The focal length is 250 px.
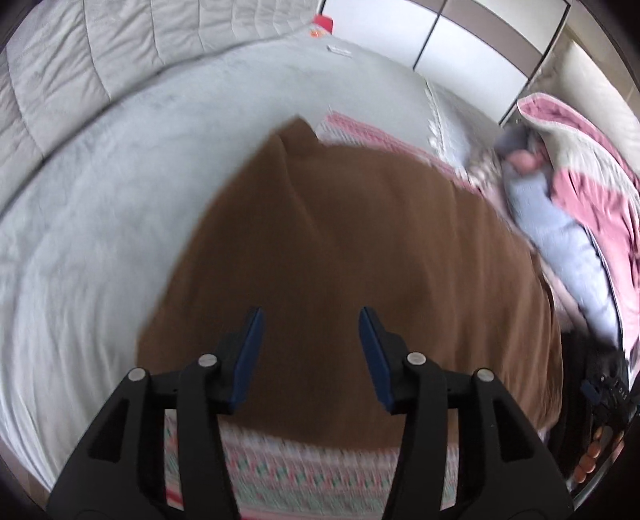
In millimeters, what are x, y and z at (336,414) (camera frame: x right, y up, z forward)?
(21, -132, 172)

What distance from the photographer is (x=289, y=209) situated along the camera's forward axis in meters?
0.24

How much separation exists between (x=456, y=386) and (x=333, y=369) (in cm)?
13.7

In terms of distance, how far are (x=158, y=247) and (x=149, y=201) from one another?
0.214 ft

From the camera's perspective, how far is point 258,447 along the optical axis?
14.7 centimetres

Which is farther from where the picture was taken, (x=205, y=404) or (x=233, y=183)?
(x=233, y=183)

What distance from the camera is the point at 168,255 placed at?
219 mm

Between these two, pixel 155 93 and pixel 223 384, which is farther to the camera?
pixel 155 93

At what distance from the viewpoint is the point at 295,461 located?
5.77 inches

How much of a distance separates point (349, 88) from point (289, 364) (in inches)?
24.43

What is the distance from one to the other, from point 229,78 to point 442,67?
1.77 meters

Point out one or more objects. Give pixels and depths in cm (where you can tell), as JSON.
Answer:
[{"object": "blanket", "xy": [312, 472]}, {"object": "pale grey sheet", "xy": [99, 223], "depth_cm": 20.5}, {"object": "brown garment", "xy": [352, 255], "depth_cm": 23.3}]

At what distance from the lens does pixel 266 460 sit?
14.3 cm

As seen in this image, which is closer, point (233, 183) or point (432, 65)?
point (233, 183)

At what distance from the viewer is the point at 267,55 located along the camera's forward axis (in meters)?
0.54

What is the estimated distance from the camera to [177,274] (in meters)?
0.19

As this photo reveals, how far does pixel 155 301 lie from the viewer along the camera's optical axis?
195 millimetres

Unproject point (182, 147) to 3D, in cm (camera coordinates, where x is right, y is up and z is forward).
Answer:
(-17.8, 14.8, 28.5)
